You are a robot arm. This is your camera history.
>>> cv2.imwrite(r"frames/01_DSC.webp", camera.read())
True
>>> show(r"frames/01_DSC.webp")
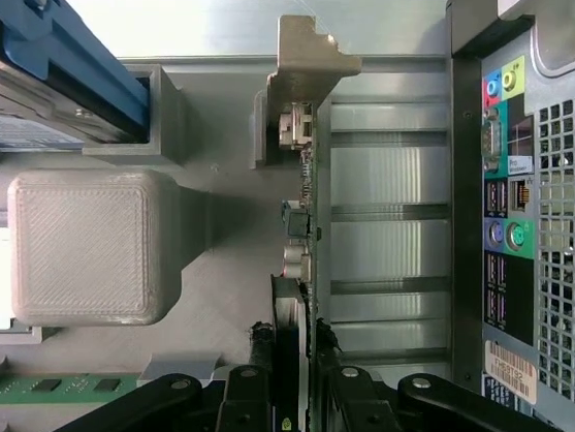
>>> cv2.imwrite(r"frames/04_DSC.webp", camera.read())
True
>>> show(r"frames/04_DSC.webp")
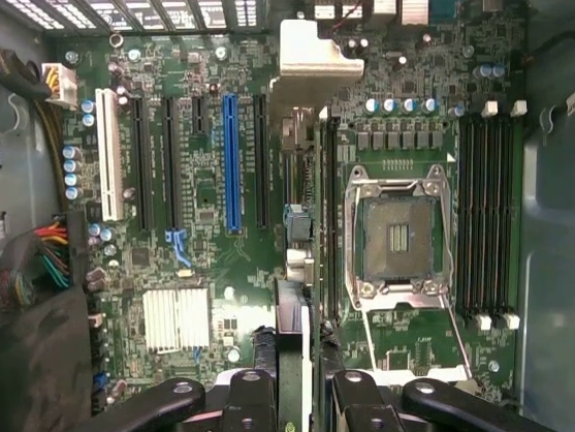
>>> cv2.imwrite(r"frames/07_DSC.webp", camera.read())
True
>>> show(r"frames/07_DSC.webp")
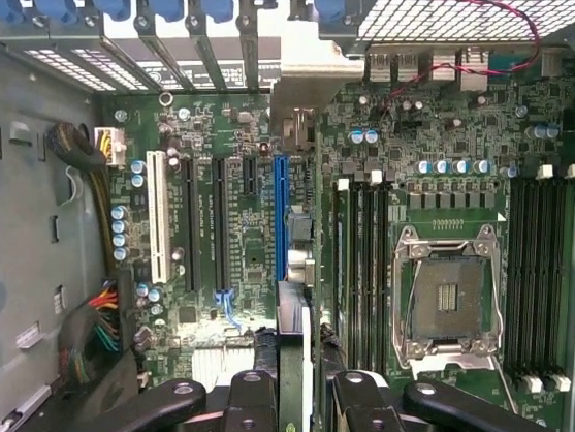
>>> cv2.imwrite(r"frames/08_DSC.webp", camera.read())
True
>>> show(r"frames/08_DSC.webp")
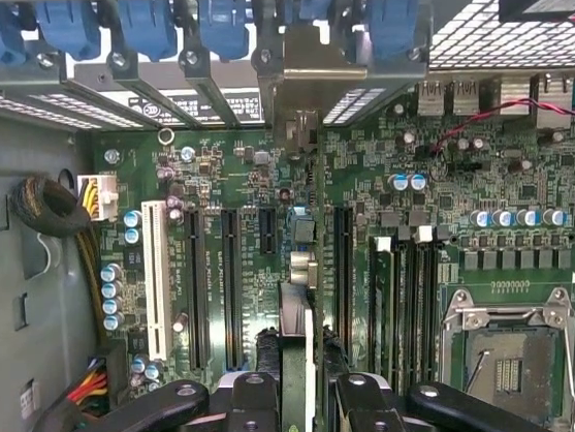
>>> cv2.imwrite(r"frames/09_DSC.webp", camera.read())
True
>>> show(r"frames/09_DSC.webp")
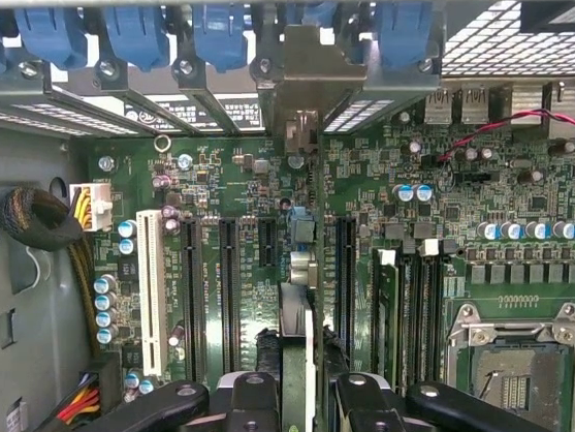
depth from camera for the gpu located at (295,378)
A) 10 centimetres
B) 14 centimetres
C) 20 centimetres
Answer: B) 14 centimetres
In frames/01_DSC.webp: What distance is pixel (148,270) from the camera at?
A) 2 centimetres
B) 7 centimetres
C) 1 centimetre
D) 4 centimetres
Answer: B) 7 centimetres
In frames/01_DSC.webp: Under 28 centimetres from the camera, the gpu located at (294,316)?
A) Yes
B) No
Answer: A) Yes
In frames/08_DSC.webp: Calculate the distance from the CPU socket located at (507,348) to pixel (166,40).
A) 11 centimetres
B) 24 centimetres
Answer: B) 24 centimetres
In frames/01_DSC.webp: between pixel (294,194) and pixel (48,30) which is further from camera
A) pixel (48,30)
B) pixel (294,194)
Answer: B) pixel (294,194)
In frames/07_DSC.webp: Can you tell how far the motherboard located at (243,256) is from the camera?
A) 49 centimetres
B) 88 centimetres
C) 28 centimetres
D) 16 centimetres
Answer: C) 28 centimetres
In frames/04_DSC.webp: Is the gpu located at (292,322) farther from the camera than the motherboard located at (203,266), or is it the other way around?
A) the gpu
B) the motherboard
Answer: B) the motherboard
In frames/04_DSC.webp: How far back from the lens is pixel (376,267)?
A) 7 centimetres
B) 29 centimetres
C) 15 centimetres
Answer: B) 29 centimetres
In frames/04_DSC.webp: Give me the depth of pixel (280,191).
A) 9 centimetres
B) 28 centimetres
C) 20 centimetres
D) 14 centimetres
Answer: B) 28 centimetres
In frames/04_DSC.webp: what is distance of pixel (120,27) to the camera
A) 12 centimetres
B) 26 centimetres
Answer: B) 26 centimetres
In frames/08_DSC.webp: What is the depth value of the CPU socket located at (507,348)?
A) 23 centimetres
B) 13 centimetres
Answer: A) 23 centimetres
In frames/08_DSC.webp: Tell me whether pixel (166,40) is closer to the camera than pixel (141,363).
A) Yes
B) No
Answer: A) Yes
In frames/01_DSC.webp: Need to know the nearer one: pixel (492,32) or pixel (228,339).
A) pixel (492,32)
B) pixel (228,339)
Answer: A) pixel (492,32)
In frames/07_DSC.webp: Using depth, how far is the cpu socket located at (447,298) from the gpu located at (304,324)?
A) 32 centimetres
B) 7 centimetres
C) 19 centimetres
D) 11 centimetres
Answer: C) 19 centimetres
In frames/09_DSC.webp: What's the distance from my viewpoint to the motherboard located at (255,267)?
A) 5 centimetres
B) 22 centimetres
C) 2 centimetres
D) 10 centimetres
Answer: B) 22 centimetres
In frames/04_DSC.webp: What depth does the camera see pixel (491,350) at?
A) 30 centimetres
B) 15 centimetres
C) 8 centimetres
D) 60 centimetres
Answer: A) 30 centimetres
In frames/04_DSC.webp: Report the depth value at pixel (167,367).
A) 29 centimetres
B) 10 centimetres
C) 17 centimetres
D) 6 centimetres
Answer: A) 29 centimetres
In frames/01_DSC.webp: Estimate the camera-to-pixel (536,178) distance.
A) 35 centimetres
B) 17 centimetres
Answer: B) 17 centimetres
